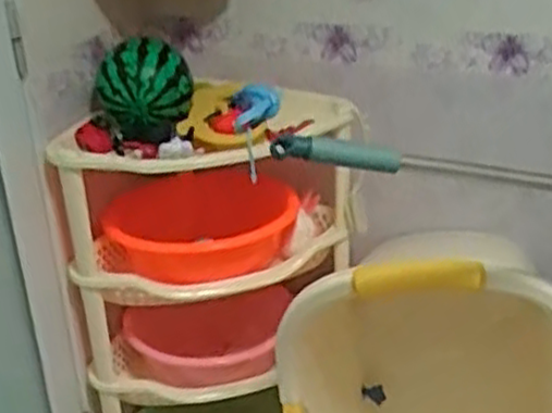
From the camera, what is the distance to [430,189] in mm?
1346

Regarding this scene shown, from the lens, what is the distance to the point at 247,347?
4.826ft

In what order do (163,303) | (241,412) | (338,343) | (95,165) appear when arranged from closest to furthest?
(95,165)
(163,303)
(338,343)
(241,412)

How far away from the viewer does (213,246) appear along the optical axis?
4.176 ft

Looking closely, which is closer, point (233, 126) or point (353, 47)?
point (233, 126)

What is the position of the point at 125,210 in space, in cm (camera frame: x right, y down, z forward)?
(-25.9, 0.7, 140.4)

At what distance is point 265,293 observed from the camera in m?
1.387

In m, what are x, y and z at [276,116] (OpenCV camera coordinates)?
(0.000, -0.135, 1.227)

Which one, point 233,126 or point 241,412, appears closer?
point 233,126

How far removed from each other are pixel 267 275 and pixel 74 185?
35.1 cm

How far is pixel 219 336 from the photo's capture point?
1427 mm

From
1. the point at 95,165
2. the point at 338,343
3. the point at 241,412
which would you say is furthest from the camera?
the point at 241,412

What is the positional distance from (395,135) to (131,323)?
569 mm

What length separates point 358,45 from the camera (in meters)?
1.368

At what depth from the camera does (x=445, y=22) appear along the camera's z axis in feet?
4.318

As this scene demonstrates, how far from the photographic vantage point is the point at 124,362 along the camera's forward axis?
4.827 feet

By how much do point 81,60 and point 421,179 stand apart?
1.870ft

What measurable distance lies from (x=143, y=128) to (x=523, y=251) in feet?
2.284

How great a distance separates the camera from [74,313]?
1.363m

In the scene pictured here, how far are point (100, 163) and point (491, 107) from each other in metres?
0.655

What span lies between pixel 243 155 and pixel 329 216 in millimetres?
298

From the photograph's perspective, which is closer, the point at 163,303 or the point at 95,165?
the point at 95,165

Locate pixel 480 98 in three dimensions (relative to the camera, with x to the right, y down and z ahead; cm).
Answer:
(34.4, -18.2, 136.4)
